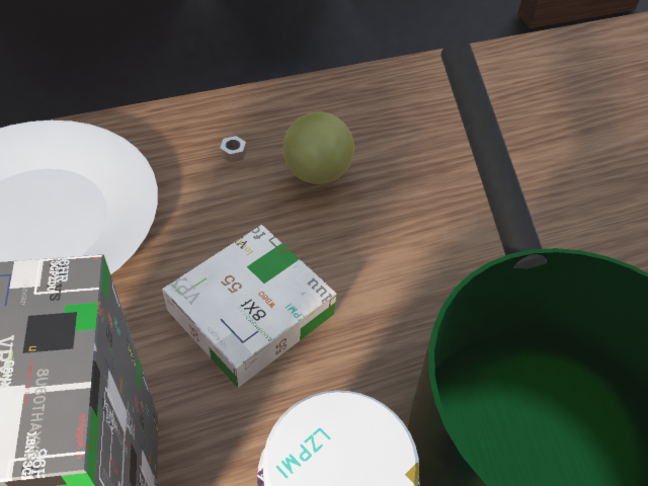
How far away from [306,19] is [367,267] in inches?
54.72

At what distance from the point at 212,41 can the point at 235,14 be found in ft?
0.41

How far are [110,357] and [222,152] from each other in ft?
0.98

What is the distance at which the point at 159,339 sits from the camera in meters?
0.47

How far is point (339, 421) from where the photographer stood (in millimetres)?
317

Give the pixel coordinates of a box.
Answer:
(249, 304)

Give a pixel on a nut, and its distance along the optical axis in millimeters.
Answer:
(233, 145), 584 millimeters

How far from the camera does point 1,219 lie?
524 mm

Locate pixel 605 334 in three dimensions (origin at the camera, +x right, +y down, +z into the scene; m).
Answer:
(0.184, 0.060, 0.452)

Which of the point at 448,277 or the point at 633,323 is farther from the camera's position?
the point at 448,277

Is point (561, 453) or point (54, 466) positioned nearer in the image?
point (54, 466)

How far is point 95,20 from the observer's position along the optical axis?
1.73 metres

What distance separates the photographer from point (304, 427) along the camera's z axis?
1.032 ft

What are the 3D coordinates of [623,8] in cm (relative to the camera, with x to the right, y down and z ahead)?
(79.5, -62.3, 184.5)

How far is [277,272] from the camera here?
475 millimetres

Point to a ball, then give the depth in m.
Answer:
(318, 148), 0.523 m

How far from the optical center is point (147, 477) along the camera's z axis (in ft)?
1.24

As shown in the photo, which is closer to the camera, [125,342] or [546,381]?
[125,342]

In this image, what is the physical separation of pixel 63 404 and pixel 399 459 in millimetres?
144

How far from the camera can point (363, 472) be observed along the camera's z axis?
30.3 cm
